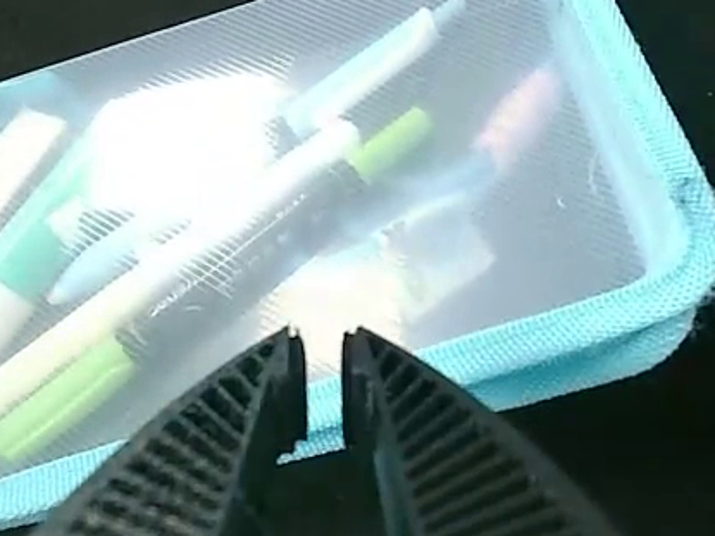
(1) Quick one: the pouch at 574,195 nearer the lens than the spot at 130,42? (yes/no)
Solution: yes
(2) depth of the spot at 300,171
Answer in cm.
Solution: It's roughly 23.4 centimetres from the lens.
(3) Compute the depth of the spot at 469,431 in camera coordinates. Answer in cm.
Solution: I'd say 10.9 centimetres.
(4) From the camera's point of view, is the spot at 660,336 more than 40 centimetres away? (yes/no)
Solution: no
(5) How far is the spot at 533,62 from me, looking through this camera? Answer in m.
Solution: 0.238 metres or so.
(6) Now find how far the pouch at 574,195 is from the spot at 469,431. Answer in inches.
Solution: The distance is about 4.9 inches.
